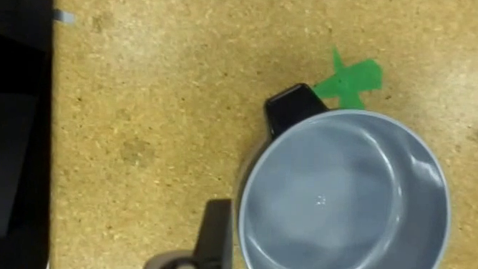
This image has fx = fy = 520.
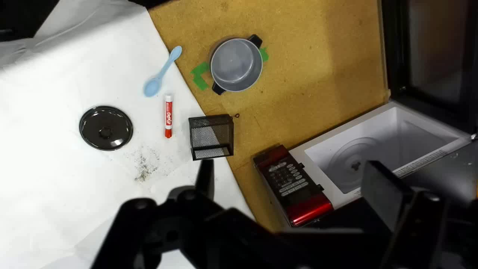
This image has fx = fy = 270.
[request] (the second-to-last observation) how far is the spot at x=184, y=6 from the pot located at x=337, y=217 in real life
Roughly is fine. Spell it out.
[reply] seventeen centimetres
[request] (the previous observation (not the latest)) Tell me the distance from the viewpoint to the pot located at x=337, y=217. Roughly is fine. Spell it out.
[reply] thirty-six centimetres
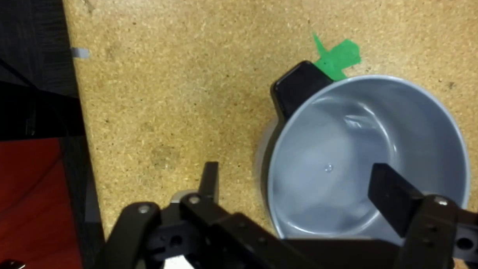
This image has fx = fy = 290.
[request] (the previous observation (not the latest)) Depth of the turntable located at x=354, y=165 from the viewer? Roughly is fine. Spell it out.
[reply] ninety-three centimetres
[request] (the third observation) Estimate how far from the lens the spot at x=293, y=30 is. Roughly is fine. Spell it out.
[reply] twenty-two centimetres
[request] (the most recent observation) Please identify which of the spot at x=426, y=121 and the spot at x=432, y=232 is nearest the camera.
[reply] the spot at x=432, y=232
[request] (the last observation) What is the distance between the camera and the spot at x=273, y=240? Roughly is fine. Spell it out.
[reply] nine centimetres
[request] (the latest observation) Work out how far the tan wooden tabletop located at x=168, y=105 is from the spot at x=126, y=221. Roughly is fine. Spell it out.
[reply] twelve centimetres
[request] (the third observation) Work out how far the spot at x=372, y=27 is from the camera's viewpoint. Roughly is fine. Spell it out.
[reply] twenty-three centimetres
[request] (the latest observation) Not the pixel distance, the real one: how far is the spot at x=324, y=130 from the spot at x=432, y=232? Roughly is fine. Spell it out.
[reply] fourteen centimetres
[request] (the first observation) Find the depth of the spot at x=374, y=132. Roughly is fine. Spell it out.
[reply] thirty-four centimetres
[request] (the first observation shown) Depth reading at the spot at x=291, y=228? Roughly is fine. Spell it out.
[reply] thirty-six centimetres
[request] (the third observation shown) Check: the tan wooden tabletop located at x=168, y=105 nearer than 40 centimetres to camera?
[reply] yes
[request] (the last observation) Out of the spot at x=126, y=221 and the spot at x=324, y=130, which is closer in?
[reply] the spot at x=126, y=221
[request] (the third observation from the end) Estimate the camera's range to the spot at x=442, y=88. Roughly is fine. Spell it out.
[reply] thirty-six centimetres
